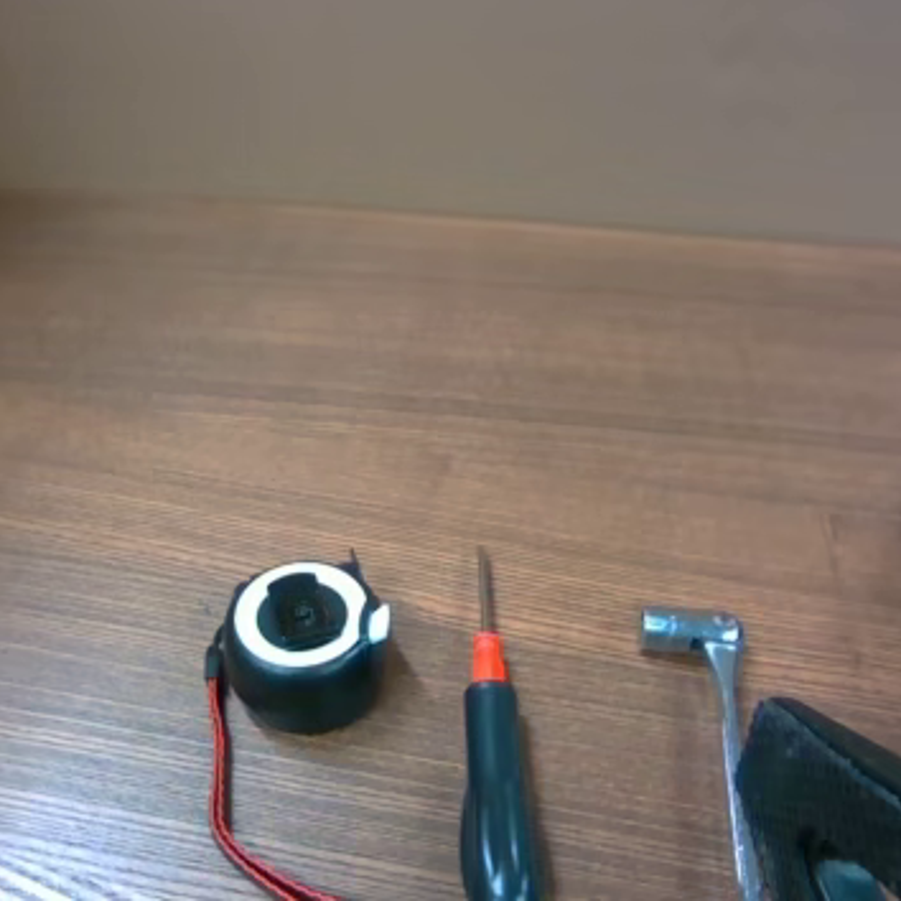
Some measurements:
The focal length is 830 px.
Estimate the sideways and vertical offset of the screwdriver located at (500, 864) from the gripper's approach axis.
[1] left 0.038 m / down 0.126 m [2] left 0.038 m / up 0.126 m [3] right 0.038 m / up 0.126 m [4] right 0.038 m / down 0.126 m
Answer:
[4]
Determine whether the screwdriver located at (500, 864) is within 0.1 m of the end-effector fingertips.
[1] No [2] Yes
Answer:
[1]
